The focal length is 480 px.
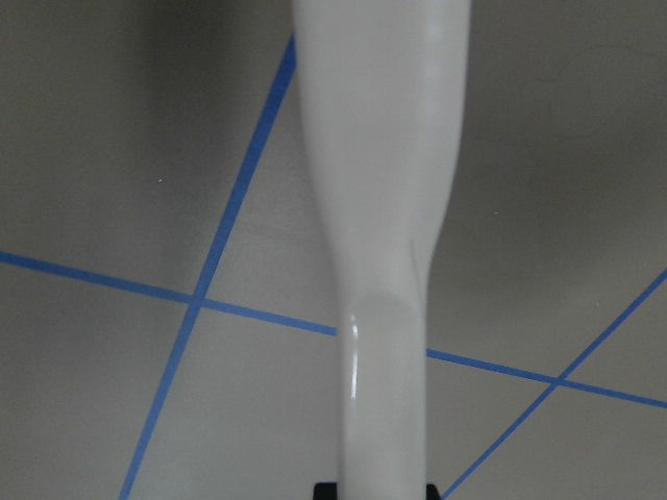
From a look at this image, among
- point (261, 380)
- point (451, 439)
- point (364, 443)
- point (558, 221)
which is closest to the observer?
point (364, 443)

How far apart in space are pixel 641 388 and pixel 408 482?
0.558 metres

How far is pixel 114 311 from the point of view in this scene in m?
0.397

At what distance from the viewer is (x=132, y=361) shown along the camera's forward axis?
17.01 inches

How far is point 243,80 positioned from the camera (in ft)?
0.994

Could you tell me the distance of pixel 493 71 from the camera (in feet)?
1.052

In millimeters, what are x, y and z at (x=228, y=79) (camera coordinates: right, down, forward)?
(-66, -106, 301)

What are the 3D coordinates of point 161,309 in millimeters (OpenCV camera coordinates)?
(-145, 51, 402)

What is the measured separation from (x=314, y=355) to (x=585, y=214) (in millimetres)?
269

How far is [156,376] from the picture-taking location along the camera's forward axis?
1.468 feet

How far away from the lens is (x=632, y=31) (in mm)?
317

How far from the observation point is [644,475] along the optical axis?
69.9 cm

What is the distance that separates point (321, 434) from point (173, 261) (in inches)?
10.79

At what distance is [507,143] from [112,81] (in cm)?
27.0

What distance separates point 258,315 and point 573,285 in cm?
29.2

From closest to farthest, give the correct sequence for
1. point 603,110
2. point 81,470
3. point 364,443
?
1. point 364,443
2. point 603,110
3. point 81,470

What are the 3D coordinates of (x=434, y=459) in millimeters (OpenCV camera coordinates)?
(122, 261, 594)

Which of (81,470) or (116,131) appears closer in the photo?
(116,131)

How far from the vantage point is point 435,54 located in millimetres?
156

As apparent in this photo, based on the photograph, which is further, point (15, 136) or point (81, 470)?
point (81, 470)

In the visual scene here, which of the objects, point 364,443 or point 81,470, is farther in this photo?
point 81,470

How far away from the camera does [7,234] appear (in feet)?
1.130

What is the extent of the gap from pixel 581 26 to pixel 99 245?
0.367m
